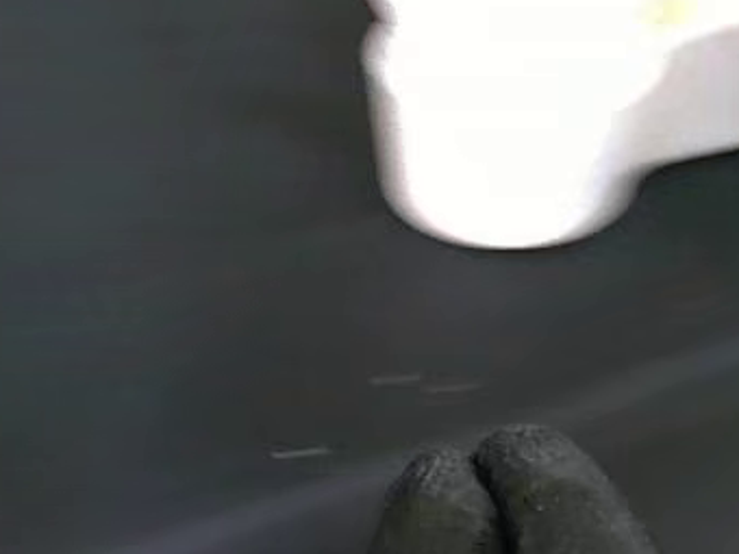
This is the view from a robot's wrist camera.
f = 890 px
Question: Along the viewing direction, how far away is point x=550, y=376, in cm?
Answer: about 18.6 cm

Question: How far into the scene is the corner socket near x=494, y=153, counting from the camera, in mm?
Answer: about 189 mm

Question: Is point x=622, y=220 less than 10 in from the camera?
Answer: yes

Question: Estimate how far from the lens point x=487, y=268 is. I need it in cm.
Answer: about 20.7 cm

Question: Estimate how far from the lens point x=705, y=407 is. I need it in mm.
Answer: about 192 mm

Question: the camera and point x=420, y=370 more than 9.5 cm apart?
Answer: yes

